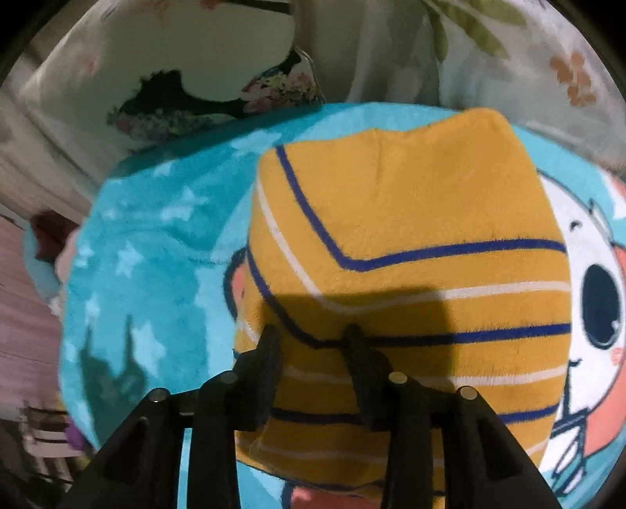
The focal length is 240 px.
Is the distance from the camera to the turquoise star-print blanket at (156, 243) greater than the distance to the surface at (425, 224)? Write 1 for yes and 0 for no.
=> 1
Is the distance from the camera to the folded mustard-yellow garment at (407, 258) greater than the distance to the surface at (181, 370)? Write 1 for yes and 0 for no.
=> 0
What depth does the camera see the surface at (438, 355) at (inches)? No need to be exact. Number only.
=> 3
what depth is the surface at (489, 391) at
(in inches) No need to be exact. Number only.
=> 3
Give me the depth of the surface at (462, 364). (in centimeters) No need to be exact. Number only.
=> 8
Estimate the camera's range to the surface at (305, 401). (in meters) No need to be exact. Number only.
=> 0.10
